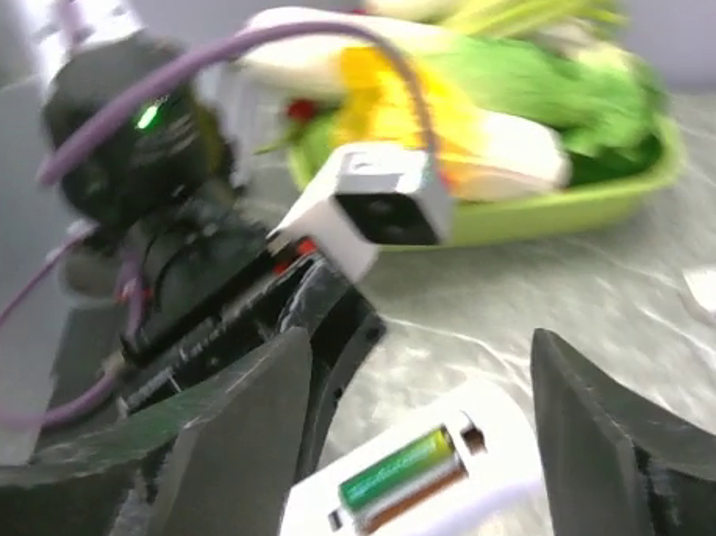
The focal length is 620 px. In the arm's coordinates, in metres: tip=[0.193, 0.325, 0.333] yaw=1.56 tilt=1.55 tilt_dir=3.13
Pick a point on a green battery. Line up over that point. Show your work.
Green battery: pixel (426, 452)
Spot straight below the gripper: (412, 468)
Gap right in the image ≈ 0.004 m
Gap up in the image ≈ 0.005 m
Image right, in the arm's axes = (cos(yaw), sin(yaw)) = (cos(1.56), sin(1.56)) = (0.011, 1.000)
Image up, in the arm's axes = (-sin(yaw), cos(yaw)) = (-1.000, 0.011)
Move = gap right × image right + gap up × image up = 0.004 × (0.011, 1.000) + 0.005 × (-1.000, 0.011) = (-0.005, 0.004) m
Goal = tip + move = (0.193, 0.325) + (-0.005, 0.004) = (0.188, 0.329) m
Distance to move = √((-0.005)² + 0.004²) = 0.006 m
Lined up before moving (within 0.02 m)? 0.006 < 0.02, so yes
